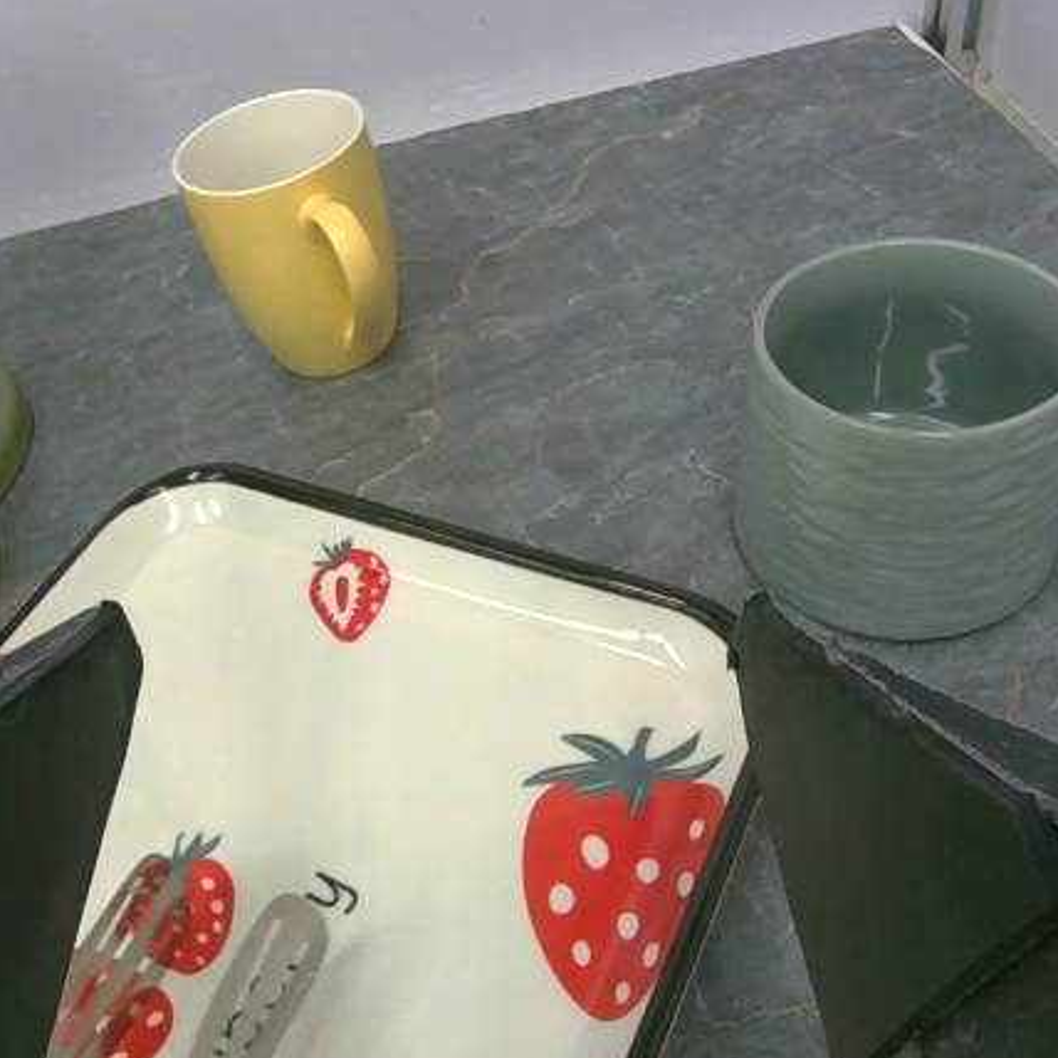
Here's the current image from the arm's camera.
Input: What's the real length of the yellow mug at (330, 238), longest dimension?
A. 0.051 m B. 0.120 m C. 0.033 m D. 0.078 m
Output: B
Input: Do you know how wide the yellow mug at (330, 238) is?
A. 0.138 m B. 0.075 m C. 0.470 m D. 0.255 m
Output: B
Input: Which of these two is further from the camera: the yellow mug at (330, 238), the strawberry tray at (438, 745)?
A. the yellow mug B. the strawberry tray
Output: A
Input: How much distance lies between the strawberry tray at (438, 745) and the yellow mug at (330, 238), point to point?
A. 0.096 m B. 0.186 m
Output: B
